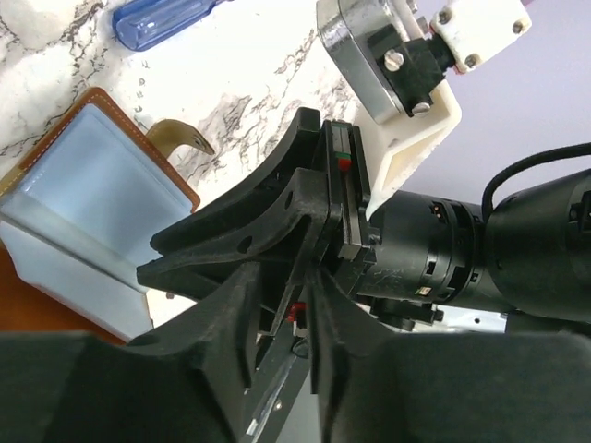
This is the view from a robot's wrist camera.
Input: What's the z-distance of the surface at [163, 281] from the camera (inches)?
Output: roughly 7.5 inches
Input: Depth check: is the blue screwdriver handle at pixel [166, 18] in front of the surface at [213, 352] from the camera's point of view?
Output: nope
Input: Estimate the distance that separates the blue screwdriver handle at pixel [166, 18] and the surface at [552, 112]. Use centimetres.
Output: roughly 53.9 centimetres
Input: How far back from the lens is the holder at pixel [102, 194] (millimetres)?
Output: roughly 198 millimetres
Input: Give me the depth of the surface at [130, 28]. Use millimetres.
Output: roughly 188 millimetres
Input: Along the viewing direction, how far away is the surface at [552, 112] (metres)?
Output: roughly 0.513 metres
